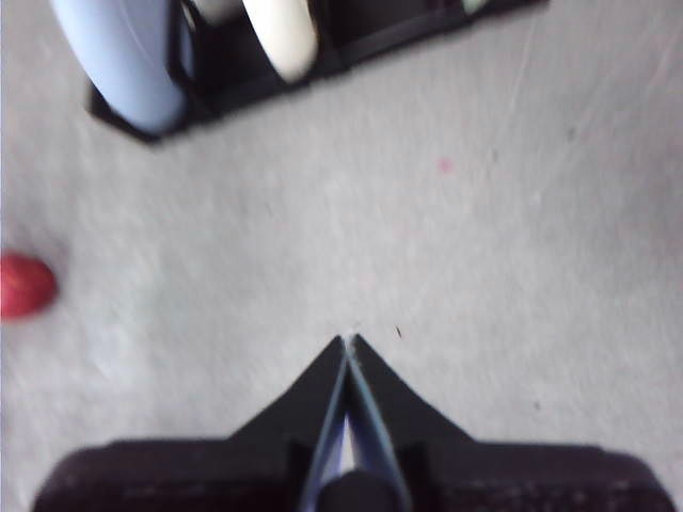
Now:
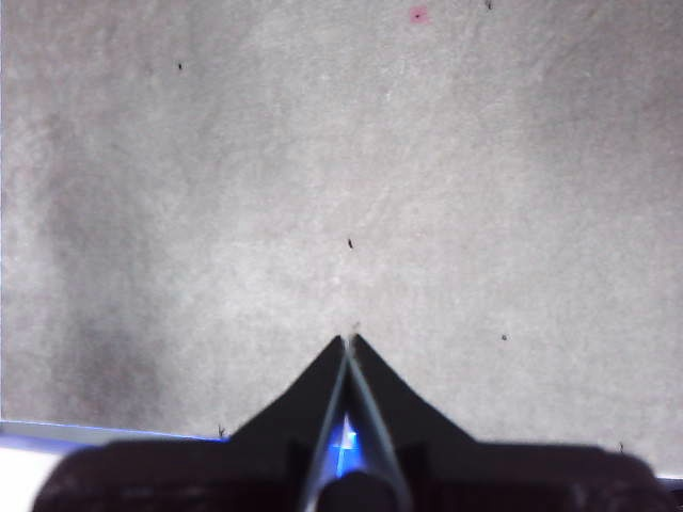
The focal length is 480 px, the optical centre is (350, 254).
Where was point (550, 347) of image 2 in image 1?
[579, 414]
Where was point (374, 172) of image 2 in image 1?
[416, 275]
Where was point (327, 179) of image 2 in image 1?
[379, 283]
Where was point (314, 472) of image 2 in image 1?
on the gripper
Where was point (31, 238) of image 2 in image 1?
[131, 347]
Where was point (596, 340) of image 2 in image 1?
[618, 405]
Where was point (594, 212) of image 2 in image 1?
[597, 295]
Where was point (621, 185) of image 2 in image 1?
[614, 272]
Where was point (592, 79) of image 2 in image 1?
[578, 198]
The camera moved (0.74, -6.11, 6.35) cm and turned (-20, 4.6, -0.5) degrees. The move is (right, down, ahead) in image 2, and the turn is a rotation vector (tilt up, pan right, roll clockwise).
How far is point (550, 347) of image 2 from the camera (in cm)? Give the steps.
In image 1: (579, 414)
Lens distortion: small
Without the rotation = (579, 414) rotated by (20, -4.6, 0.5) degrees = (522, 240)
Disparity in y = 240 − 347 = -107 px
Pixels from centre = 240 − 254 = -14 px
Depth = (focal length × move down − pixels from centre × move ahead) / disparity = (480 × (-6.11) − (-14) × 6.35) / (-107) = (-2932.8 − (-88.9)) / (-107) = -2843.9 / (-107) = 26.6 cm
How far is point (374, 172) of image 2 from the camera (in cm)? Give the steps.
In image 1: (416, 275)
Lens distortion: small
Without the rotation = (416, 275) rotated by (20, -4.6, 0.5) degrees = (379, 104)
Disparity in y = 104 − 172 = -68 px
Pixels from centre = 104 − 254 = -150 px
Depth = (focal length × move down − pixels from centre × move ahead) / disparity = (480 × (-6.11) − (-150) × 6.35) / (-68) = (-2932.8 − (-952.5)) / (-68) = -1980.3 / (-68) = 29.1 cm
